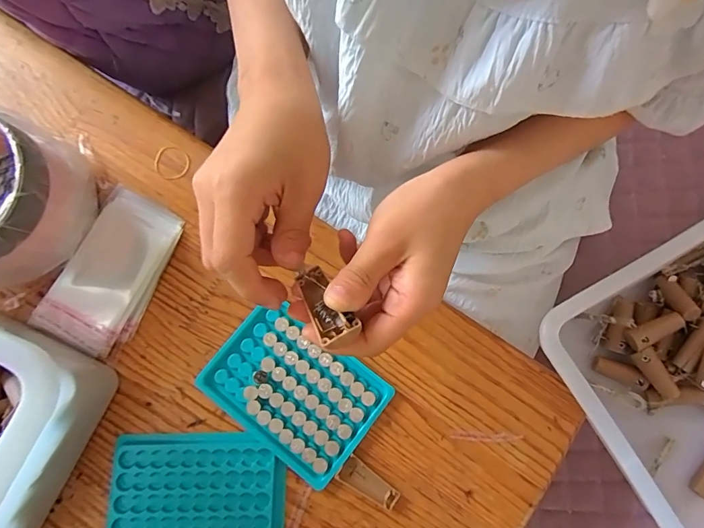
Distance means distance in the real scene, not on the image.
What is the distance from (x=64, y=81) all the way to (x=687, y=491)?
70.5 centimetres

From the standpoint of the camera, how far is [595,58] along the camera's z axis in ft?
0.62

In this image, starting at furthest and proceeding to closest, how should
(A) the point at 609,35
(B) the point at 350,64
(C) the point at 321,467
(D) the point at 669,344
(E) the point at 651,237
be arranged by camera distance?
(E) the point at 651,237 > (D) the point at 669,344 > (C) the point at 321,467 > (B) the point at 350,64 > (A) the point at 609,35

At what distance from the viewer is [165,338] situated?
36.3 cm

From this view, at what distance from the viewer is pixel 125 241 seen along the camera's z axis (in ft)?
1.33

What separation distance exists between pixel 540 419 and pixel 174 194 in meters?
0.36

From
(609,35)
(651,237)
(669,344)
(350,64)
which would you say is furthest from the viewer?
(651,237)

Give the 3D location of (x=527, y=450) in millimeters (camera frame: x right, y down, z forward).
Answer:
(142, 150, 320)

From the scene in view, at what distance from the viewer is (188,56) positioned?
0.46 meters

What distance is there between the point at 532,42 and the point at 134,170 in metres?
0.34

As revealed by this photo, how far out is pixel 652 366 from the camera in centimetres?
36.4

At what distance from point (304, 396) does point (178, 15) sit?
14.34 inches

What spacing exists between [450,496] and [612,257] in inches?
11.78

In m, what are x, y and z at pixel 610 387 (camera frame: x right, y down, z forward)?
(0.257, 0.123, 0.386)

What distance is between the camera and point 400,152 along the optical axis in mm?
255

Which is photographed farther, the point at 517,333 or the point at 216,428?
the point at 517,333

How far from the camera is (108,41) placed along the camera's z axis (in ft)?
1.35

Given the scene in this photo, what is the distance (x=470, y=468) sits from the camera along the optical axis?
32.4cm

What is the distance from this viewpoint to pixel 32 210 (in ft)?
1.02

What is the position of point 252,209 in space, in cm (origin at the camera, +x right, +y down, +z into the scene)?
(-4.7, -2.6, 20.6)

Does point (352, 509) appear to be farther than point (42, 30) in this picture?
No

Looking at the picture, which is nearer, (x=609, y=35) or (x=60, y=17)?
(x=609, y=35)

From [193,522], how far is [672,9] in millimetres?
431
